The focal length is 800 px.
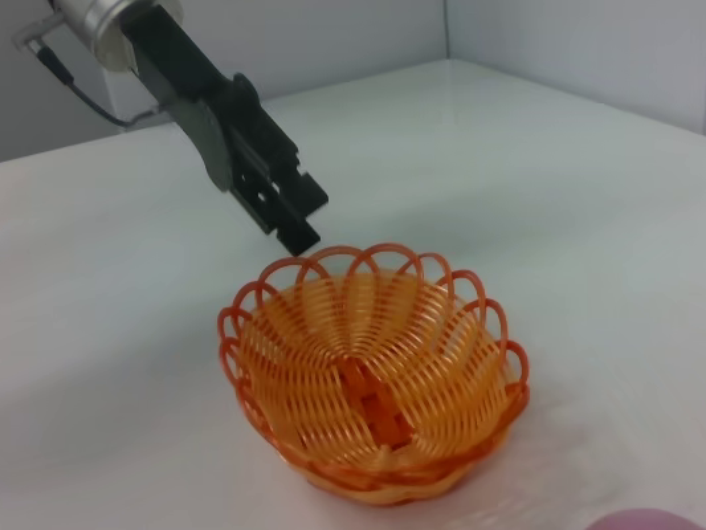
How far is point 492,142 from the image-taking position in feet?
2.231

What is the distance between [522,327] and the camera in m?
0.420

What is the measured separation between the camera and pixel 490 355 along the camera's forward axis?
0.350 m

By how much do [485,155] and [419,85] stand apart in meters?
0.247

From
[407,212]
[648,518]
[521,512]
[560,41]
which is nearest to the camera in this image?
[648,518]

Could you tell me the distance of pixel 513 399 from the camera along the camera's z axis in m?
0.304

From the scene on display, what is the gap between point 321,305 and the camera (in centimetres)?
42.3

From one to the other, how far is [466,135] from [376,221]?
0.185 metres

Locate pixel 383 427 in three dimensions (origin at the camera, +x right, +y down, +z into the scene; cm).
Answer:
(1.3, 7.1, 35.2)

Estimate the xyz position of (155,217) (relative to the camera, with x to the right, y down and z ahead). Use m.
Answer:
(-0.154, -0.037, 0.626)

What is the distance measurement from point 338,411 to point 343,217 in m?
0.238

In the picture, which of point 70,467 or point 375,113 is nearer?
point 70,467

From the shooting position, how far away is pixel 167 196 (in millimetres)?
666

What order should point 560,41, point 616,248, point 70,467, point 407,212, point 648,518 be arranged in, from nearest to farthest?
point 648,518
point 70,467
point 616,248
point 407,212
point 560,41

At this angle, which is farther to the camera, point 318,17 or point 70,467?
point 318,17

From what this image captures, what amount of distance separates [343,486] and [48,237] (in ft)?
1.329

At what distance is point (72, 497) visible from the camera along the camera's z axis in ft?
1.146

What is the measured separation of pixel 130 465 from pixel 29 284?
233 millimetres

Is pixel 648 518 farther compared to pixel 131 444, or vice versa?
pixel 131 444

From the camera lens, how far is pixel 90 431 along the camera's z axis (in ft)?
1.280

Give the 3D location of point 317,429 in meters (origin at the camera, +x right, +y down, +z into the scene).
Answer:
(-0.016, 0.072, 0.353)

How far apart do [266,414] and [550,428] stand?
121mm

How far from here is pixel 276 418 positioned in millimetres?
350
